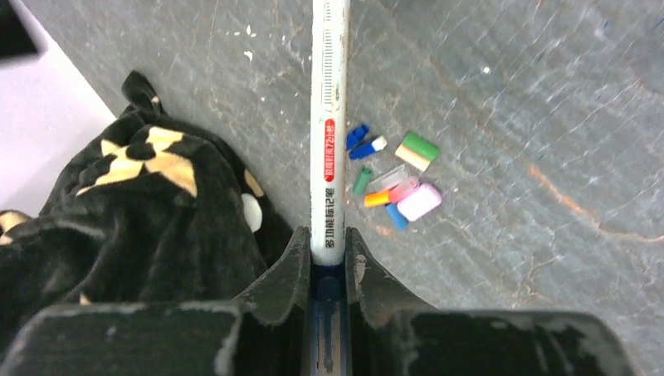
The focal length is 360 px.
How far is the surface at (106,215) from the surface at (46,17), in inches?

15.2 in

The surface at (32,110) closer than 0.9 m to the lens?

yes

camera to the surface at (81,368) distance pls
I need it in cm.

3.2 cm

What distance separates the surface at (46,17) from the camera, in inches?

21.2 in

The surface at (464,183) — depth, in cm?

30.8 cm

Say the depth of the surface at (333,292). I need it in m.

0.111 m

